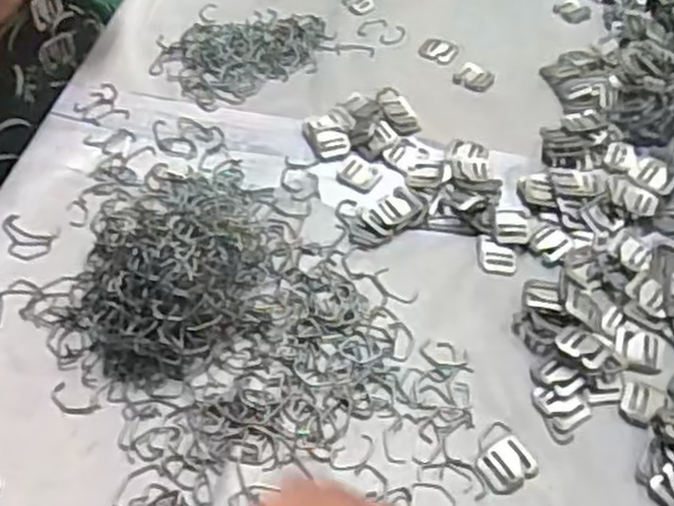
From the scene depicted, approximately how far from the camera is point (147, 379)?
21.18 inches

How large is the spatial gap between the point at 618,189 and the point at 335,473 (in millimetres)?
331

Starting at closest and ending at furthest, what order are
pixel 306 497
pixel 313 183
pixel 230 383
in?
pixel 306 497, pixel 230 383, pixel 313 183

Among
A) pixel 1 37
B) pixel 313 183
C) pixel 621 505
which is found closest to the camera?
pixel 621 505

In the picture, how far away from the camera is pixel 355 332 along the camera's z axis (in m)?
0.56

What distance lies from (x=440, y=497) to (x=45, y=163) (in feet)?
1.44

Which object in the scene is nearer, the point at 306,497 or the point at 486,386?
the point at 306,497

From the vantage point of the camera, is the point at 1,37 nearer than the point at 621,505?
No

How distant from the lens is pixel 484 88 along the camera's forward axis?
75.1 cm

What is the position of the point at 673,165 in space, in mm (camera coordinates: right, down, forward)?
(279, -72, 643)

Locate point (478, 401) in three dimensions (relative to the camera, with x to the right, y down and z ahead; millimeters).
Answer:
(96, 101, 532)

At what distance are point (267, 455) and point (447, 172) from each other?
0.954 ft

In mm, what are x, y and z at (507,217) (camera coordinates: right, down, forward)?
(137, -28, 625)

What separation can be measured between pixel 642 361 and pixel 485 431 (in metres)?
0.13

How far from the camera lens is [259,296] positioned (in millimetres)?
580

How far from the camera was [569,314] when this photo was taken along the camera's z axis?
566 mm

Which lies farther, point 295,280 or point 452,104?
point 452,104

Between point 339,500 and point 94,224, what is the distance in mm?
367

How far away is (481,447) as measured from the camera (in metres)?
0.51

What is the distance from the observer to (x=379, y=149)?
681 mm

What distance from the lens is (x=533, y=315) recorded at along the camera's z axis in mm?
569

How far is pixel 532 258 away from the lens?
61.1 centimetres

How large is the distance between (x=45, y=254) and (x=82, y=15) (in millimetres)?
411
